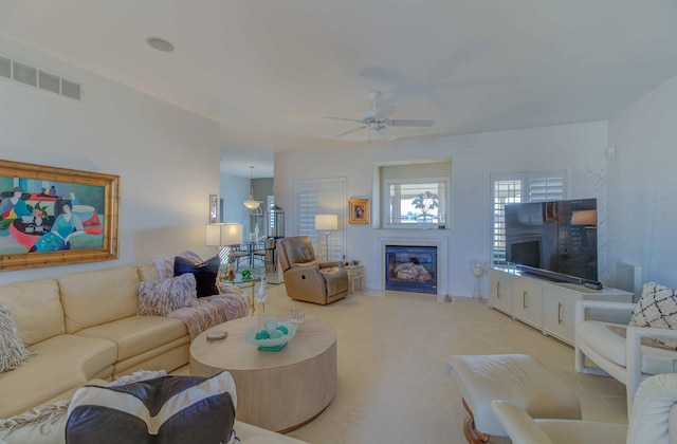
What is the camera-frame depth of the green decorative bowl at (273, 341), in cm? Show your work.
Edges: (246, 335), (295, 335)
Actual size across the line of sight ≈ 34.0 cm
Size in pixels = 295 − 246 = 49 px
Focal length ≈ 310 px
Distance from the camera = focal length × actual size / size in pixels = 310 × 34.0 / 49 = 215.1 cm
